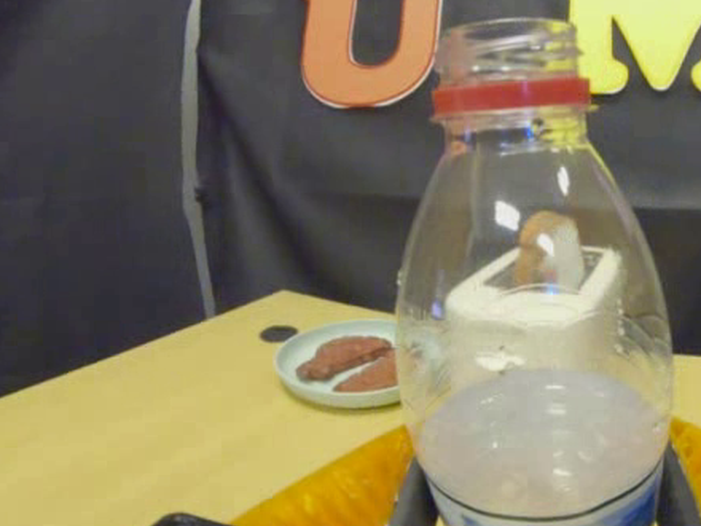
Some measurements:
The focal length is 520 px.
Depth estimate for pixel 402,74, please. In inches, please. Answer in a sentence. Answer: The camera is 31.4 in from pixel 402,74.
Measured from the camera, is pixel 214,11 farther than pixel 381,24? Answer: Yes
Where in the image do you see the pale plate, and how far from the camera (in inches)? Answer: 298,368, 23.9 in
